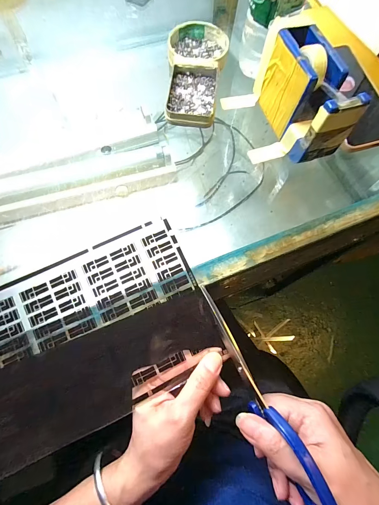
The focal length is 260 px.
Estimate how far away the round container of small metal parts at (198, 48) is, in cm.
35.2
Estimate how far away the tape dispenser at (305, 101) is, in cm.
28.3
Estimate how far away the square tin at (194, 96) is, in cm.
32.5
